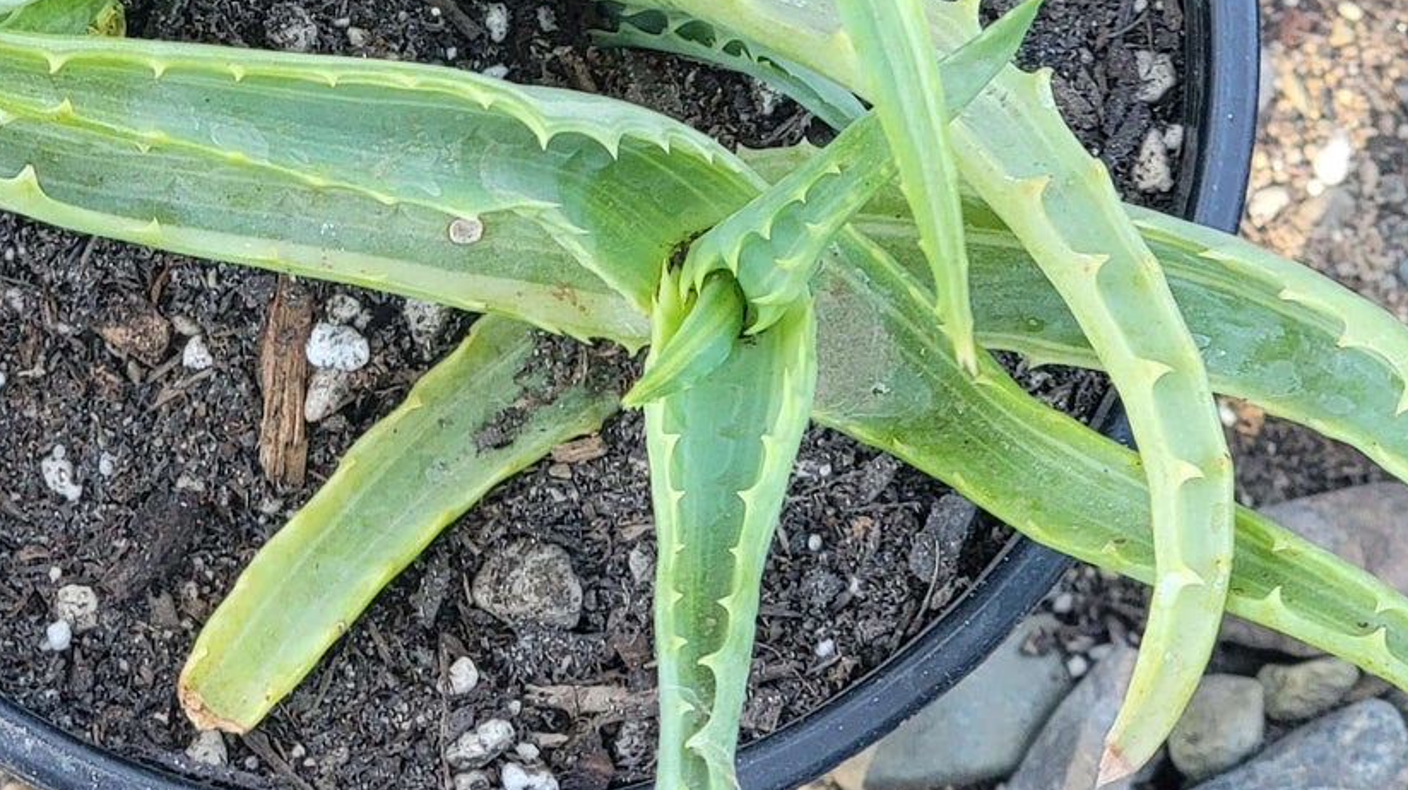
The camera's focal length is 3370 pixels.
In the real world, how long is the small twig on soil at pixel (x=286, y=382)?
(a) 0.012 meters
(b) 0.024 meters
b
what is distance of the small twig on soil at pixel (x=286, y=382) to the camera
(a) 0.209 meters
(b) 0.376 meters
b
